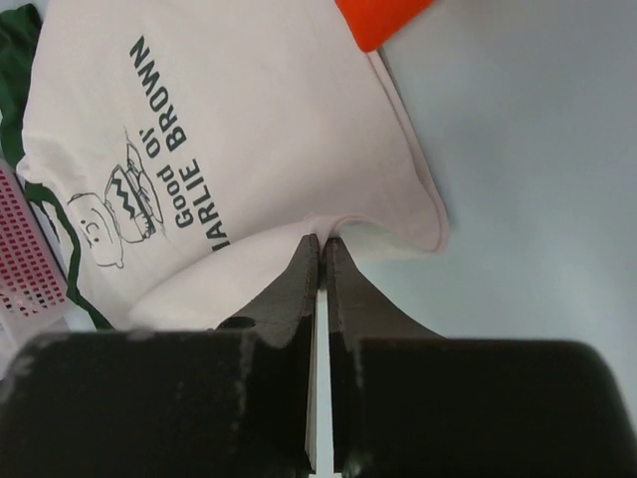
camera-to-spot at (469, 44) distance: 7 inches
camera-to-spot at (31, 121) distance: 18 inches
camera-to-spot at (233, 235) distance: 12 inches
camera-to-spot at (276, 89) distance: 9 inches
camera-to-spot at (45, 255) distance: 25 inches
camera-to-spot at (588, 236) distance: 6 inches
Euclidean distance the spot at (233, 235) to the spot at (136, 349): 11 inches
